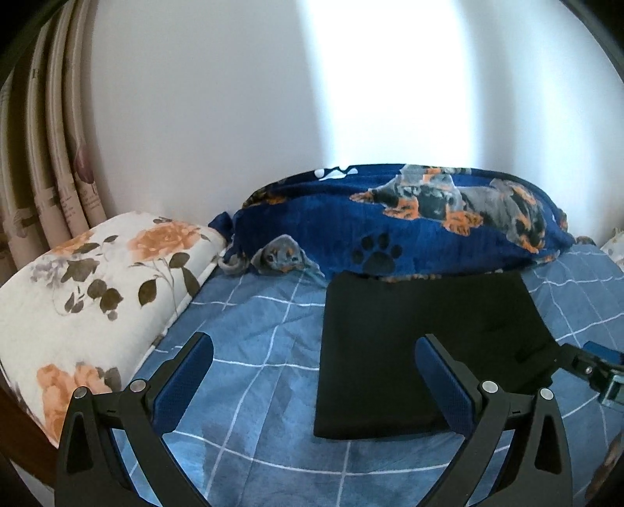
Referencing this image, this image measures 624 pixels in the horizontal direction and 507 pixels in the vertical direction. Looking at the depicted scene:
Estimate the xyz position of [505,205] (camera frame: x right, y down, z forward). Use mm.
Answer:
(362, -110, 330)

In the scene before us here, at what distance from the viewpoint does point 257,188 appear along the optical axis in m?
0.538

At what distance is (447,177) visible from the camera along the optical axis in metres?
0.417

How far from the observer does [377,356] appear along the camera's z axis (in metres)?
0.245

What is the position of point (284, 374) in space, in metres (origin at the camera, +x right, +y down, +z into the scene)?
(-0.033, 0.134, 0.267)

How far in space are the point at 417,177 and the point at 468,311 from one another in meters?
0.291

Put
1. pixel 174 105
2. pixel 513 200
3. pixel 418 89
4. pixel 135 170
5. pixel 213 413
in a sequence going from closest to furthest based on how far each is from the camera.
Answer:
pixel 213 413 < pixel 513 200 < pixel 418 89 < pixel 174 105 < pixel 135 170

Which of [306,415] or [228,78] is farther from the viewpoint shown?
[228,78]

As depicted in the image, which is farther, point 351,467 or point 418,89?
point 418,89

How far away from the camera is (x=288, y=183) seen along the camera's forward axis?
0.501 meters

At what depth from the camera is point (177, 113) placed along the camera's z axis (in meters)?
0.445

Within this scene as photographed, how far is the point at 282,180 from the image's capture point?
50.9cm

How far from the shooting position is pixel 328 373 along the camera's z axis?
0.236 metres

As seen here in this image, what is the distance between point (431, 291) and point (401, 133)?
0.341m

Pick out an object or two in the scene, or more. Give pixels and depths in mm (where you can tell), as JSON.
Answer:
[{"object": "floral pillow", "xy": [101, 289]}, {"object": "navy dog-print blanket", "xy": [410, 218], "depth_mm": 363}, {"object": "bed", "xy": [250, 328], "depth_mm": 342}, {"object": "pale wall", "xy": [234, 98], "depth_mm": 425}]

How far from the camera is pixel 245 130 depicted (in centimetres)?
46.7

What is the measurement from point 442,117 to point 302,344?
52.4 centimetres

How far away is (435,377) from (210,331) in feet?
1.094
